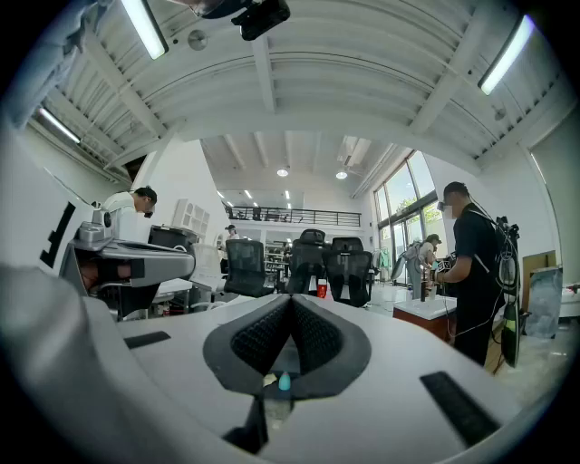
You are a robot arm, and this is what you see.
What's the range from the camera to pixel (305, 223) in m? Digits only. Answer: 5.87
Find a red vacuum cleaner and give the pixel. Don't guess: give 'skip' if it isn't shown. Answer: skip
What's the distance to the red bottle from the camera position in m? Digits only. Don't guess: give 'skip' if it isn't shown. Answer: 0.95
